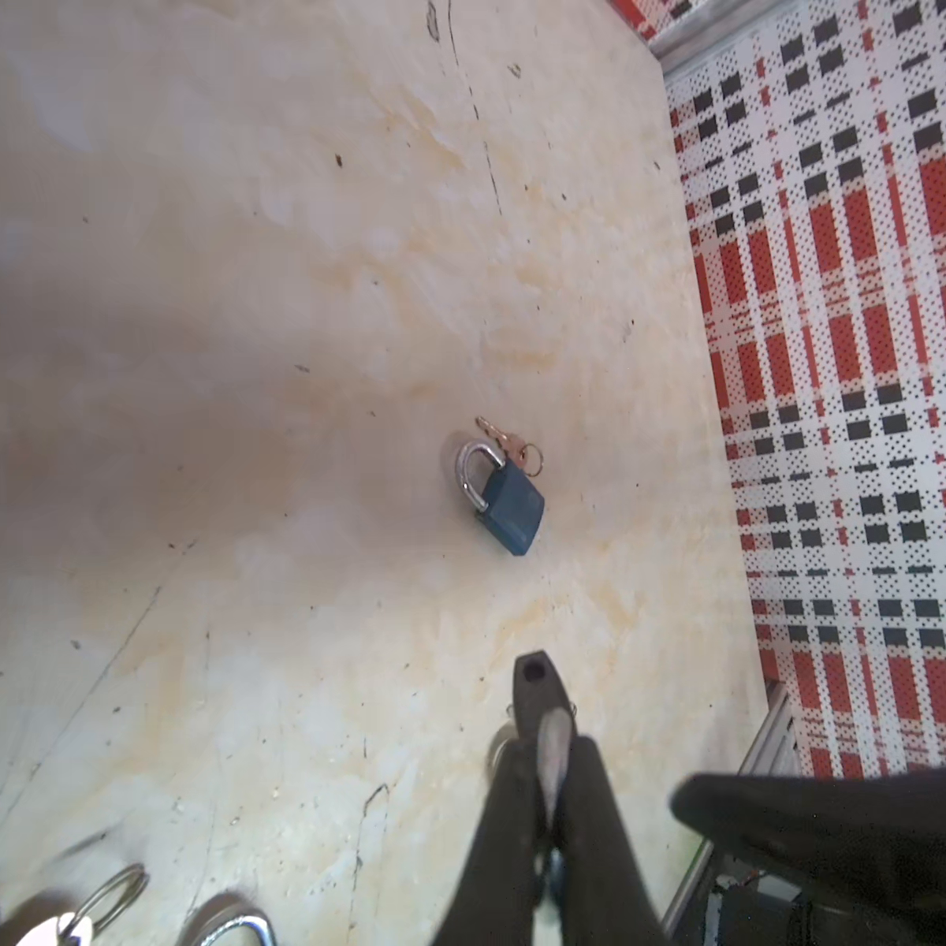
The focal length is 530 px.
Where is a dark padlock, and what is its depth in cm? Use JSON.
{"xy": [508, 507], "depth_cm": 28.0}
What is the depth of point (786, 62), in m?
0.586
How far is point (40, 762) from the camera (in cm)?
14.1
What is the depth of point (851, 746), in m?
0.636
